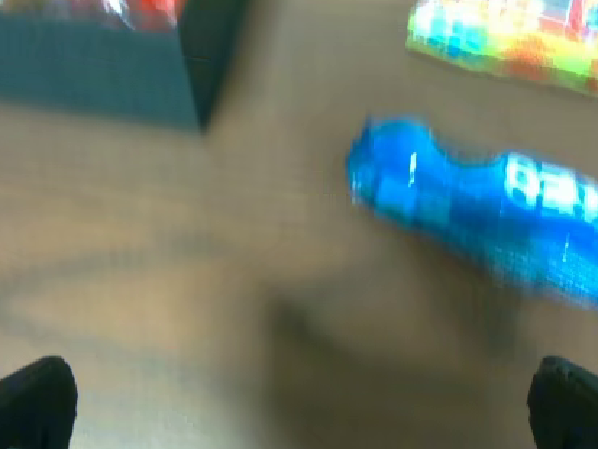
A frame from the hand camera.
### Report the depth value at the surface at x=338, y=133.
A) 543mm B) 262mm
B

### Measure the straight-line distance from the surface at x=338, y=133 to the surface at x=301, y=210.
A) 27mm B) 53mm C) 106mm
B

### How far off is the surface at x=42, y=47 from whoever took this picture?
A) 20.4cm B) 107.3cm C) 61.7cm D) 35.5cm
A

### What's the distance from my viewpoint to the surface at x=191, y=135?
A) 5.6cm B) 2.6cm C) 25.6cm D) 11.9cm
C

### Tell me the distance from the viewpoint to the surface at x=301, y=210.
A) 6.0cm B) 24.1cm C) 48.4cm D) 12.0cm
B

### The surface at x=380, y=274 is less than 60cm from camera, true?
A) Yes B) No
A

